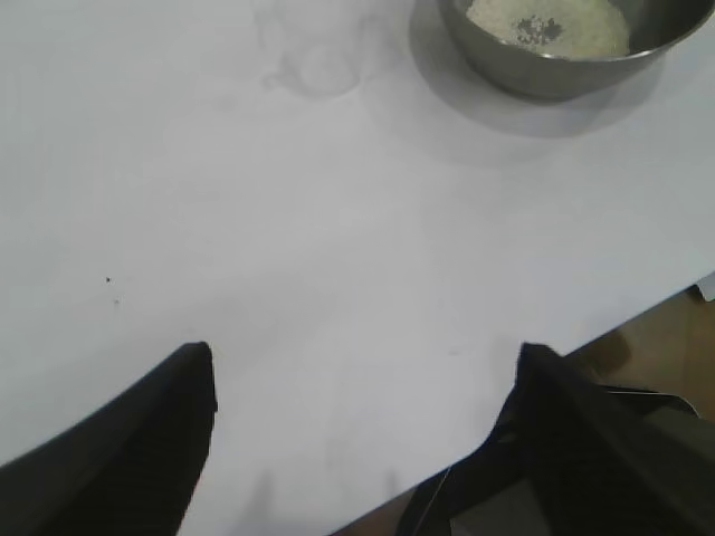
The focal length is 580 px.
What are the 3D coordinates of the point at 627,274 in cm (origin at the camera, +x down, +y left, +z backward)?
(1.5, -18.4, -40.8)

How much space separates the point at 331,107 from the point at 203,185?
12.0 centimetres

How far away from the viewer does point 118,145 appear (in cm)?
45.8

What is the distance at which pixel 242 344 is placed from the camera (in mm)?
393

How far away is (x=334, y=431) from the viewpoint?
1.212ft

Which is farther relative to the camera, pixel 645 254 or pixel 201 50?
pixel 201 50

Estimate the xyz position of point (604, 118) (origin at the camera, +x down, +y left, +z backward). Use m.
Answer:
(-0.106, -0.190, -0.459)

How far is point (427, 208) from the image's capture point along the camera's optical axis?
431mm

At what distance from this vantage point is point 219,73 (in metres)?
0.484

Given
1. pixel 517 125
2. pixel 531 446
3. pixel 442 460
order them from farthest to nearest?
pixel 517 125
pixel 442 460
pixel 531 446

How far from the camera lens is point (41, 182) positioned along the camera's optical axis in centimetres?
44.6

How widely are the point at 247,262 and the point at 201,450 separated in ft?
1.008

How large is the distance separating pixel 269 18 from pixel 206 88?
8.9 cm

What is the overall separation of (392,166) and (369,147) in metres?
0.025

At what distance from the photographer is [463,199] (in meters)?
0.434

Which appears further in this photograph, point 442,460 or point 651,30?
point 651,30

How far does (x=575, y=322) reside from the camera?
1.298 ft

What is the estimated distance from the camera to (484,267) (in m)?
0.412

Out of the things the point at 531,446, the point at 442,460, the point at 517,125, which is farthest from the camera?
the point at 517,125

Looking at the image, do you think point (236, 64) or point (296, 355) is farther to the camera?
point (236, 64)

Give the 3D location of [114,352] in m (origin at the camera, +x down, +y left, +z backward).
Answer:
(0.067, 0.170, -0.393)

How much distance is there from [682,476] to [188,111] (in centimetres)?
45.9
